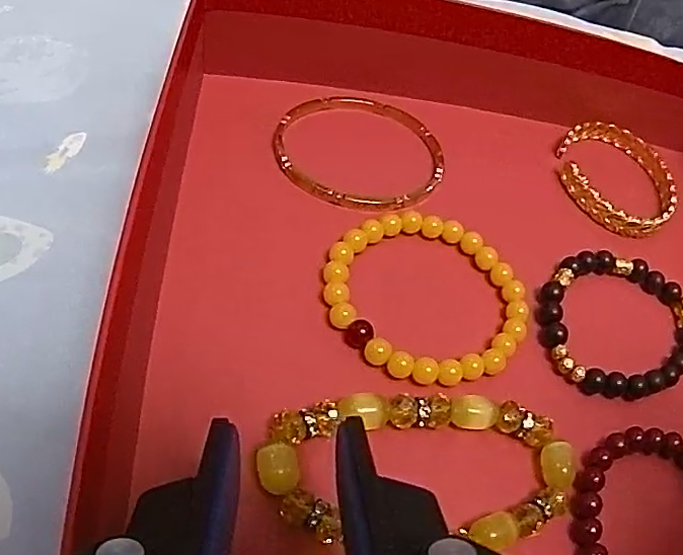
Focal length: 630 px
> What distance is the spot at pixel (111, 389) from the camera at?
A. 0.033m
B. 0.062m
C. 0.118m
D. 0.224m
C
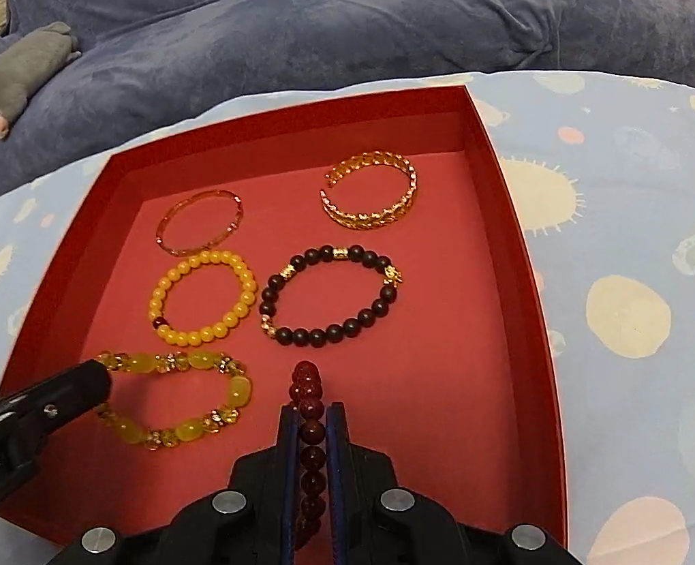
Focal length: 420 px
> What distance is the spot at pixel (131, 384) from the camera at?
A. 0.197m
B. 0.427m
A
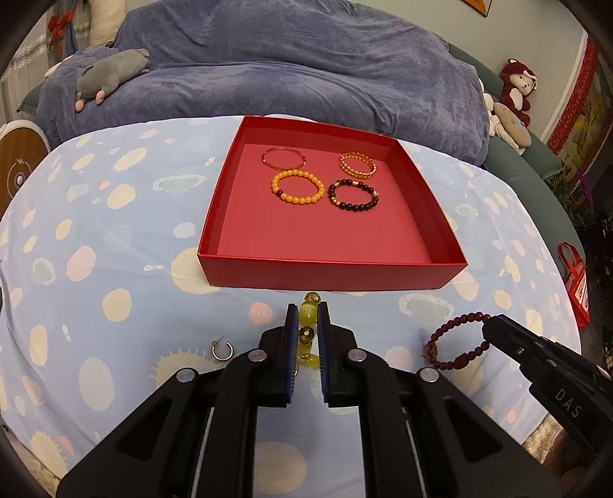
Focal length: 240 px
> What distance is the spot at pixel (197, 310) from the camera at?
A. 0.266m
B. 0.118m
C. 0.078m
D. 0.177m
D
